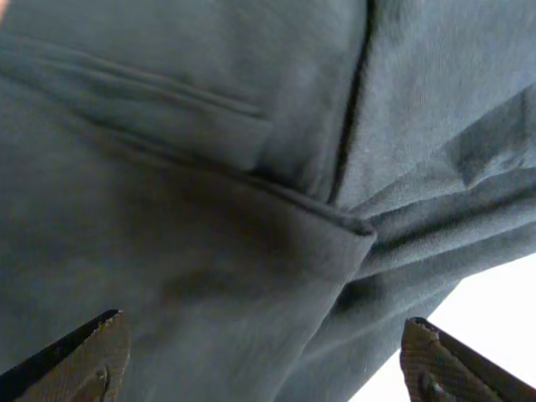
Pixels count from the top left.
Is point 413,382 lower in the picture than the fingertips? yes
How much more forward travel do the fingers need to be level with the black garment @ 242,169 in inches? 2.1 inches
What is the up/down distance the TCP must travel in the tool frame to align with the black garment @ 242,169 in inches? up by 1.0 inches
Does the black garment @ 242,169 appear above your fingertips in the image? yes
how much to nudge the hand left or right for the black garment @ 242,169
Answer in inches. left by 0.3 inches
